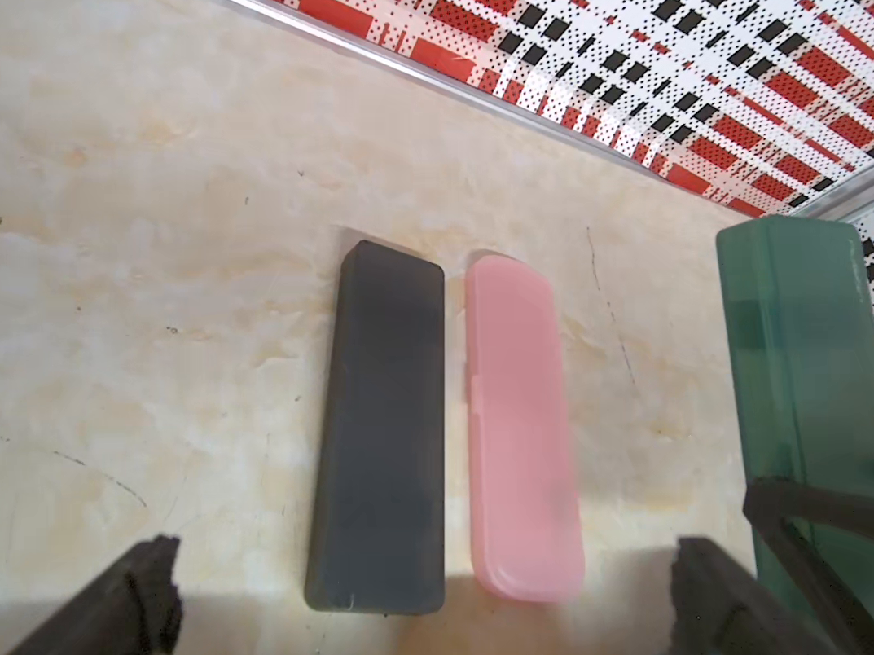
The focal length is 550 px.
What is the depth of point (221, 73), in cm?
39.3
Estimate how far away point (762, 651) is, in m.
0.071
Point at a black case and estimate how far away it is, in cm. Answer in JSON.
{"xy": [375, 546], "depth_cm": 27.5}
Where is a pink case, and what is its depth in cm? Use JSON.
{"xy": [528, 550], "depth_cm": 32.6}
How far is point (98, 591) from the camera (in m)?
0.080
